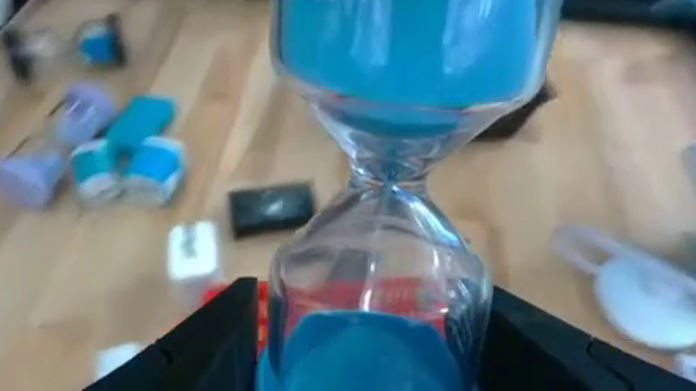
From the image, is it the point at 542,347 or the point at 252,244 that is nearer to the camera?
the point at 542,347

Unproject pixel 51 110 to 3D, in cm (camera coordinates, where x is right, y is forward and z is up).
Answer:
(-26.2, 43.7, 7.5)

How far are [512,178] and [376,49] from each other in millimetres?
371

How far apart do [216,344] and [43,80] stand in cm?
48.8

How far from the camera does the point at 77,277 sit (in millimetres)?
330

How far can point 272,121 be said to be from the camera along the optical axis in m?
0.445

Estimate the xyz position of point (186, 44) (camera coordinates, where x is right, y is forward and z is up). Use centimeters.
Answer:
(-16.5, 51.5, 15.3)

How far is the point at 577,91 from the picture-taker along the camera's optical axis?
1.632 feet

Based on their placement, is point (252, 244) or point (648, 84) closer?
point (252, 244)

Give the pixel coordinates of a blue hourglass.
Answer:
(385,175)

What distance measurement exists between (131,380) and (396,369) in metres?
0.037

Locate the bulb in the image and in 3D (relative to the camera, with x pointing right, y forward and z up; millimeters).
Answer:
(366,363), at (3, 75, -25)

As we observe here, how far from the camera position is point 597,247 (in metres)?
0.374

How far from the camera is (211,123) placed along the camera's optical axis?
44.0cm

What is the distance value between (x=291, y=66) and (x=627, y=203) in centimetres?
40.1

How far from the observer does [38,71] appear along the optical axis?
464mm

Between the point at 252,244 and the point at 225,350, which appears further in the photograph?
the point at 252,244

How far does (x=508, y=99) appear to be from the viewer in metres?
0.073

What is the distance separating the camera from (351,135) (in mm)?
74
